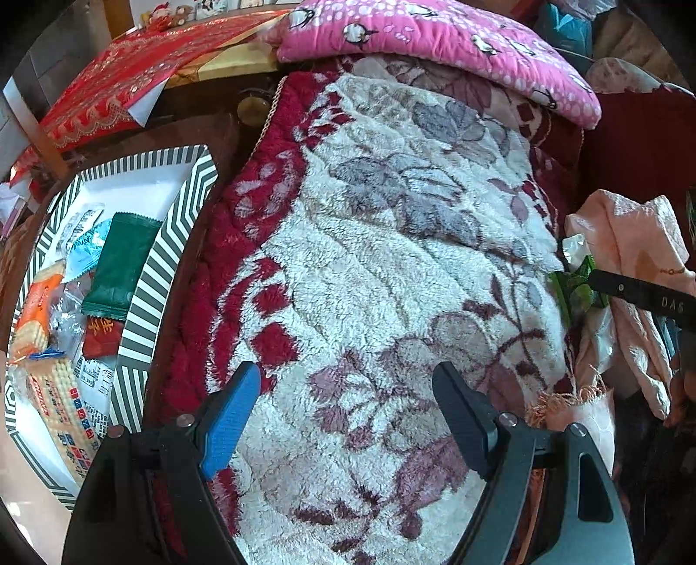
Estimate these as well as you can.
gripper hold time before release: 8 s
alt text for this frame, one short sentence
Two black gripper arms with blue pads reach over a floral plush blanket, with a box of snacks to the left.
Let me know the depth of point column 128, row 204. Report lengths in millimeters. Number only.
196
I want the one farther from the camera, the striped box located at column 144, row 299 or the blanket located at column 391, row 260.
blanket
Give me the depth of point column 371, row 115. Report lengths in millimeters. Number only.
284
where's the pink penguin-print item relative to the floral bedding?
It's lying at the far end of the floral bedding.
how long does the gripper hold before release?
8 s
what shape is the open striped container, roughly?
Rectangular
